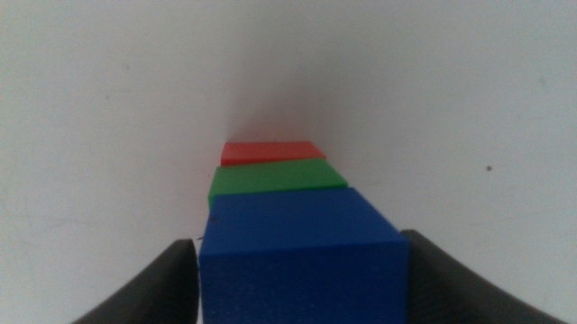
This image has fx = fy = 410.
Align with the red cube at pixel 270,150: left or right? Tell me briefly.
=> Easy: left.
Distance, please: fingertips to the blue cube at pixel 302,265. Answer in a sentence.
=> I estimate 0.7 cm.
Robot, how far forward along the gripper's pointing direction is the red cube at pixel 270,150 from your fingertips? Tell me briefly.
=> 10.9 cm ahead.
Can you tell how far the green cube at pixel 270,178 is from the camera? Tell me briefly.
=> About 18.2 cm from the camera.
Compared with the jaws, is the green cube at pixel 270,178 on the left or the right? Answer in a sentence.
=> I'd say left.
